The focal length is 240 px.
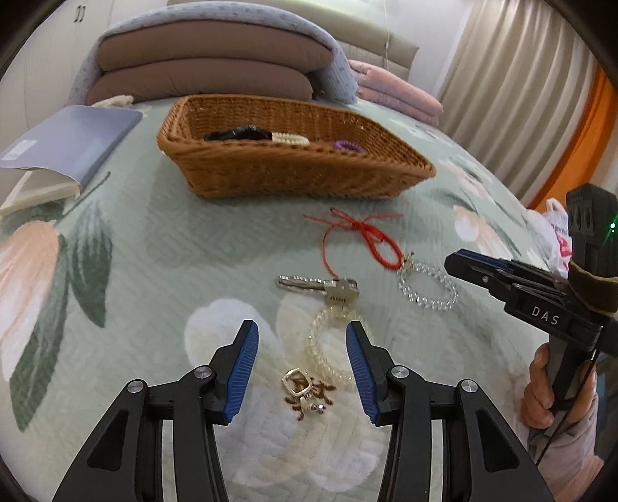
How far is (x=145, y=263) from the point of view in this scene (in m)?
0.14

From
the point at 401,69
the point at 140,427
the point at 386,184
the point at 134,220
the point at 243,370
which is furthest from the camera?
the point at 401,69

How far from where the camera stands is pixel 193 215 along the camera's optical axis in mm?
179

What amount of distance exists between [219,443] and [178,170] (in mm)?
245

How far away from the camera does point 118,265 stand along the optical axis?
0.431 feet

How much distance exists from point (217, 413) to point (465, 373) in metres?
0.18

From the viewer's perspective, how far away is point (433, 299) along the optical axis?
187 mm

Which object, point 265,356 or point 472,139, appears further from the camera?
point 472,139

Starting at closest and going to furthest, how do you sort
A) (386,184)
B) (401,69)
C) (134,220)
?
(134,220), (386,184), (401,69)

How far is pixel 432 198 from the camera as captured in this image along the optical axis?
1.078 ft

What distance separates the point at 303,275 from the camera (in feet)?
0.55

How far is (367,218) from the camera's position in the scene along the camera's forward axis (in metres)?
0.23

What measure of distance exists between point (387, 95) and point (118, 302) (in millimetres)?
1433

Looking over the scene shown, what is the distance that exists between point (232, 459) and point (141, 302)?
105 mm

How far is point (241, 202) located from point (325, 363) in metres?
0.15

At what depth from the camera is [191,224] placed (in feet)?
0.57

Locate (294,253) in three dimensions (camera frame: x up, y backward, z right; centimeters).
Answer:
(0.8, -17.9, -0.7)

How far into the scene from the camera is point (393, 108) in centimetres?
106.7

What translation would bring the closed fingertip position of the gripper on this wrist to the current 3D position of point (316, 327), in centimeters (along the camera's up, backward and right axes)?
(-0.5, -1.4, 0.8)

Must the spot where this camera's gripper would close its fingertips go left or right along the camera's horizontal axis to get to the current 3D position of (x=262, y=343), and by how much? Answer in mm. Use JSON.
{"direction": "left", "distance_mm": 23}

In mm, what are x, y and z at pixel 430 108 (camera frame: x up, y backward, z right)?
(949, -1075, 769)

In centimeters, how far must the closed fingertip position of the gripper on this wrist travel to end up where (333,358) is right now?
2.8

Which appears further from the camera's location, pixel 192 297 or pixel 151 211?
pixel 151 211

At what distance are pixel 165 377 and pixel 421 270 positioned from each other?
0.22 metres

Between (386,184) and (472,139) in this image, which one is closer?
(386,184)

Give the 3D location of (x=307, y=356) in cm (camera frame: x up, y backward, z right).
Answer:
(-5.3, -13.2, 0.2)

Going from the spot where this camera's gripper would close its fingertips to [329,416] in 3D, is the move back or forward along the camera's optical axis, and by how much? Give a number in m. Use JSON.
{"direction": "back", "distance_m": 0.019}
